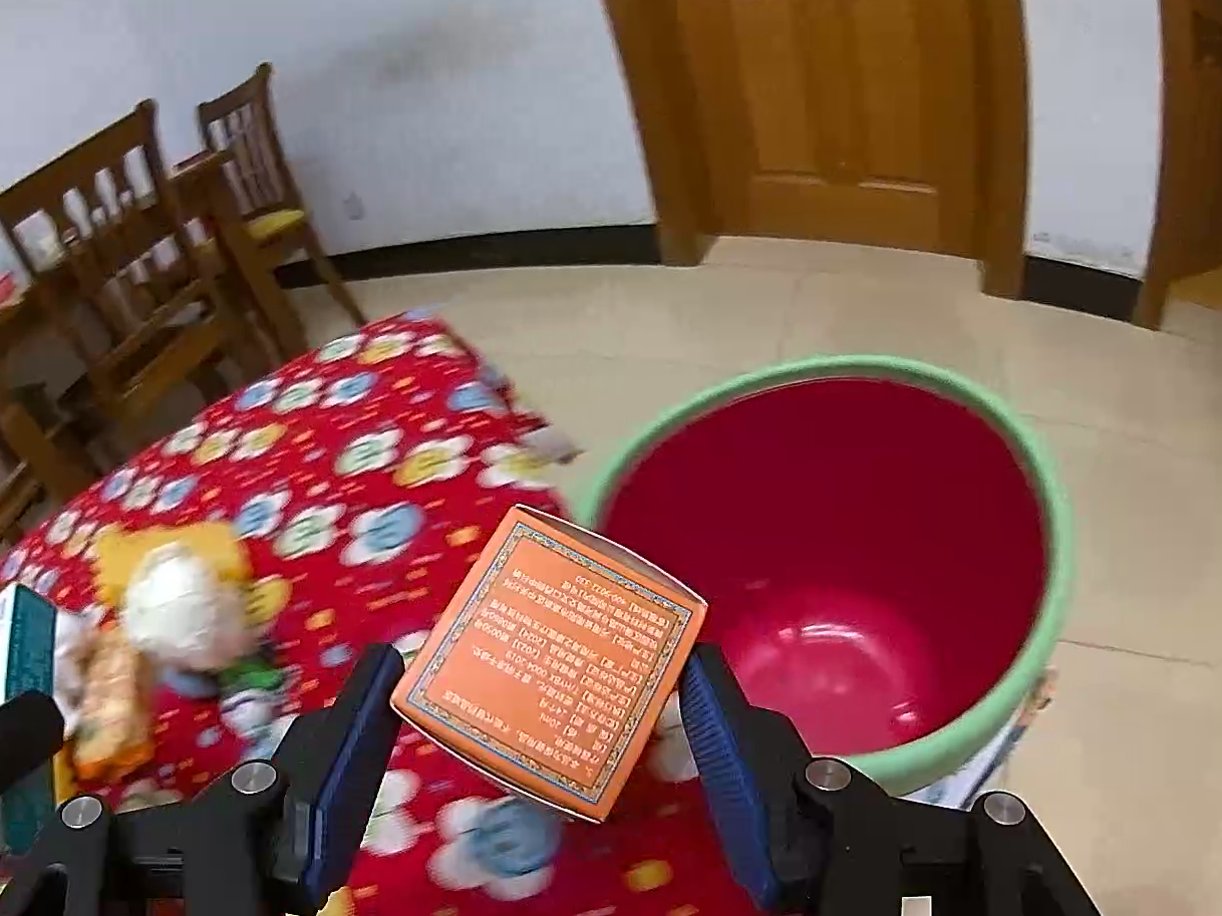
The width across the orange box works out to 4 cm.
The distance between the camera and the green-rimmed red bucket comes out to 38 cm.
The orange box lies at roughly 11 cm from the camera.
The distance separating the green-rimmed red bucket near [864, 518] and the orange box near [547, 671] is roughly 35 cm.
